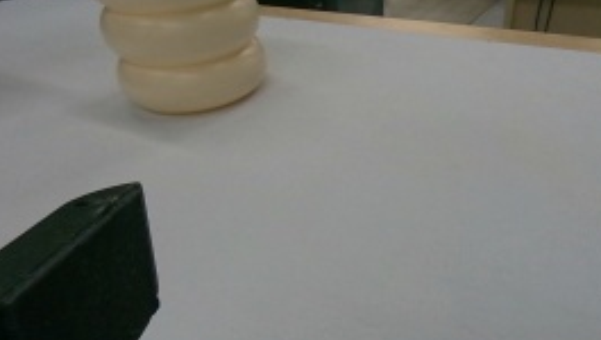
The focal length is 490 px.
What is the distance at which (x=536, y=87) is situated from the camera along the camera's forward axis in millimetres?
327

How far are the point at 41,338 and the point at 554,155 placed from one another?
0.837 ft

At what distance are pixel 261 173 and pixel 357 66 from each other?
159 millimetres

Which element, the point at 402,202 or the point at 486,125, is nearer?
the point at 402,202

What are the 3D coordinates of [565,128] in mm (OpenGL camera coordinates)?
(155, 25, -276)

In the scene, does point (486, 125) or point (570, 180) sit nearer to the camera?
point (570, 180)

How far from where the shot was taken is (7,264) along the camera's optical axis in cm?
6.9

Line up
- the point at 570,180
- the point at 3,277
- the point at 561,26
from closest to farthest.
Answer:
1. the point at 3,277
2. the point at 570,180
3. the point at 561,26

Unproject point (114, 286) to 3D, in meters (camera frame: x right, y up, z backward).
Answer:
(-0.030, -0.019, -0.082)

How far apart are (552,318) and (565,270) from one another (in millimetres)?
27

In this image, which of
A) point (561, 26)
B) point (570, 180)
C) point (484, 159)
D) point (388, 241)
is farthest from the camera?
point (561, 26)

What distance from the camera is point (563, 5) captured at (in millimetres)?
1366

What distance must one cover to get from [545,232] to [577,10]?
1.409 meters

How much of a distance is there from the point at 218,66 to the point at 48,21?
1.120 ft

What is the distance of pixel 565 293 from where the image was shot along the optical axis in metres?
0.174

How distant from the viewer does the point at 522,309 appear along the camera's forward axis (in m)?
0.171

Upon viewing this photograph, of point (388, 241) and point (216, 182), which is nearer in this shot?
point (388, 241)

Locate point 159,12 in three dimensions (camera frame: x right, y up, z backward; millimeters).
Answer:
(-81, 92, -308)

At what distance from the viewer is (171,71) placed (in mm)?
328

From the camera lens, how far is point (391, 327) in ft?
0.568

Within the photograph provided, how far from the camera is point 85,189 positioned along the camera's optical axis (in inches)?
10.88

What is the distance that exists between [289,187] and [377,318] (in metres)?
0.098

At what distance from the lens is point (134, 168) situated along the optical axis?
0.289m
